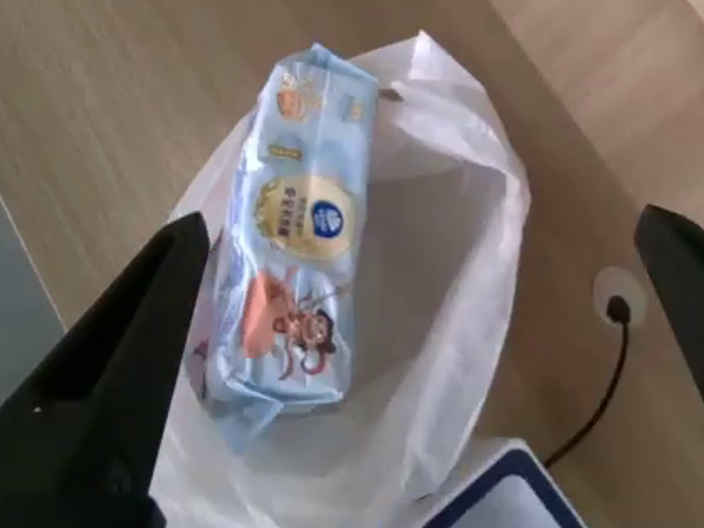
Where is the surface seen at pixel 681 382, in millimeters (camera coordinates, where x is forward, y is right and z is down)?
(463, 286, 103)

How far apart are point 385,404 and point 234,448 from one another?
11.4 centimetres

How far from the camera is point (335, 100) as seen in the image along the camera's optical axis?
34.2cm

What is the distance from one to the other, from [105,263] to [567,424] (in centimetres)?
36.6

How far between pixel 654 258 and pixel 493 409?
0.334 m

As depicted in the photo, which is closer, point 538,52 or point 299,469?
point 299,469

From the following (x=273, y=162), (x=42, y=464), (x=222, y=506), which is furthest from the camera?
(x=273, y=162)

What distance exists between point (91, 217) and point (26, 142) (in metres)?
0.072

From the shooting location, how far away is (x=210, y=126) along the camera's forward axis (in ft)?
1.410

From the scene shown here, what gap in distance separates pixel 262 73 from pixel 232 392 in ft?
0.948

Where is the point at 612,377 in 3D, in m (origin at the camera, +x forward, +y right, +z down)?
(0.450, 0.219, 0.095)

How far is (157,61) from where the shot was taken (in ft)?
1.428

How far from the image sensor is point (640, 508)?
419 mm

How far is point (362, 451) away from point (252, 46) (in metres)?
0.336

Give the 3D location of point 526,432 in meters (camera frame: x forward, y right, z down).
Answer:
(0.422, 0.137, 0.131)

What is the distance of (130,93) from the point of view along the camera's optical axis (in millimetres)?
422

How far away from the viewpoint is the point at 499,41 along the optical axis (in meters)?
0.534

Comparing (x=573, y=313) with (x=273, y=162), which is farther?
(x=573, y=313)

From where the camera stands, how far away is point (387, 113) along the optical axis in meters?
0.358

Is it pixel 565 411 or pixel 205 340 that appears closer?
pixel 205 340

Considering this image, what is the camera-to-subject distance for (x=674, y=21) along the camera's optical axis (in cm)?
40.1

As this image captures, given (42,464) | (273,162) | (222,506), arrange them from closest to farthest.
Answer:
(42,464) < (222,506) < (273,162)

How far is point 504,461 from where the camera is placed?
324mm
